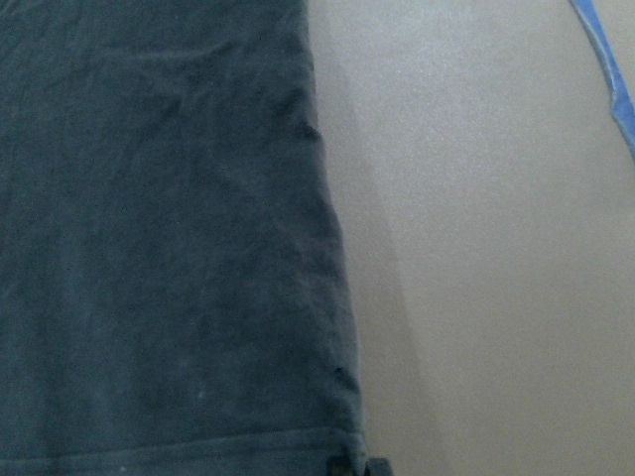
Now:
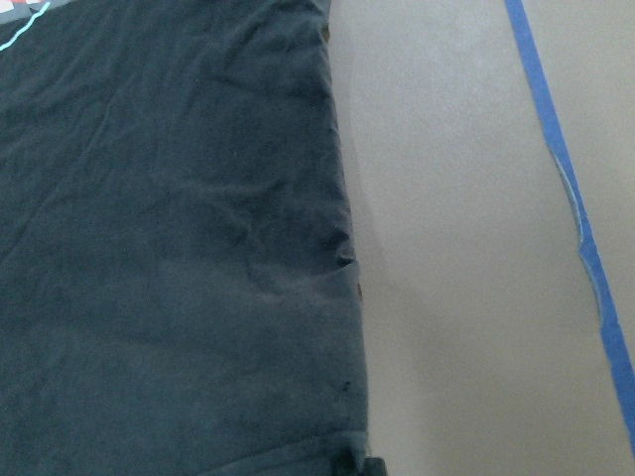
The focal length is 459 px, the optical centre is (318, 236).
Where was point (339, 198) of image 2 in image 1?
[300, 52]
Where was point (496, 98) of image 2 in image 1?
out of view
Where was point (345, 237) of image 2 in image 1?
[305, 96]
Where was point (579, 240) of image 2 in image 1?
[612, 97]
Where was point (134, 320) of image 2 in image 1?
[24, 212]
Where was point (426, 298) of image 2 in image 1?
[410, 176]
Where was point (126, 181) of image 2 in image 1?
[37, 53]
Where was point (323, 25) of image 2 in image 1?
out of view
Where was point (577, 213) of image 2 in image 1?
[608, 70]
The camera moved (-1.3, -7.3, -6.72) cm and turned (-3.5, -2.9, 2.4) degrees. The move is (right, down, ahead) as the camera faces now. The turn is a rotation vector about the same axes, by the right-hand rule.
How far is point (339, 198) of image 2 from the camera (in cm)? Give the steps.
Same point in image 1: (300, 52)
Lens distortion: small
With the camera's turn undone = (300, 52) rotated by (3.5, 2.9, -2.4) degrees = (315, 19)
Disparity in y = 19 - 198 = -179 px
Pixels from centre = 19 - 236 = -217 px
Depth = (focal length · move down - pixels from centre · move ahead) / disparity = (459 · (-7.3) - (-217) · (-6.72)) / (-179) = (-3350.7 - 1458.24) / (-179) = -4808.94 / (-179) = 26.9 cm
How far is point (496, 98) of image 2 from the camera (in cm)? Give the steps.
Same point in image 1: out of view, so can't triangulate
Estimated depth ≈ 27.5 cm
